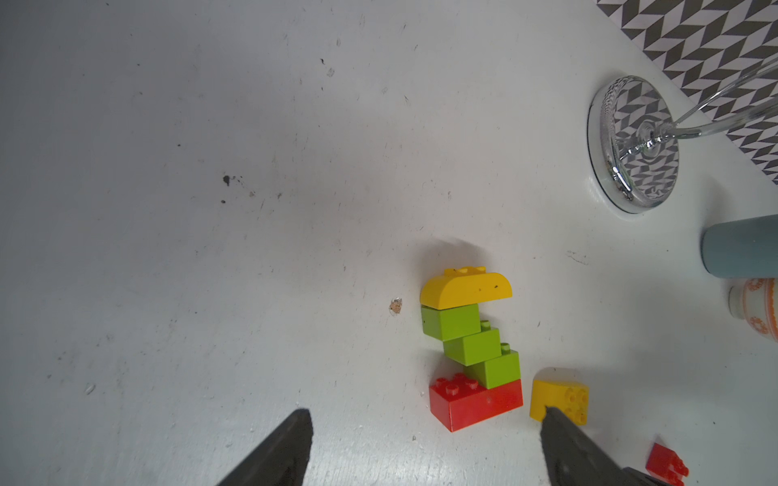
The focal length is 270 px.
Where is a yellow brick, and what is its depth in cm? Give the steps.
Pixel: (565, 395)
Edges: (531, 398), (587, 405)
Size in the image = √((587 − 531)² + (405 − 398)²) = 56 px
Actual size ≈ 5.4 cm
Depth = focal length × actual size ÷ size in the image = 270 × 5.4 ÷ 56 = 26.0 cm
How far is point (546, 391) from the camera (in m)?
0.250
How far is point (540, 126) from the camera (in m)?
0.288
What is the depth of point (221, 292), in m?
0.165
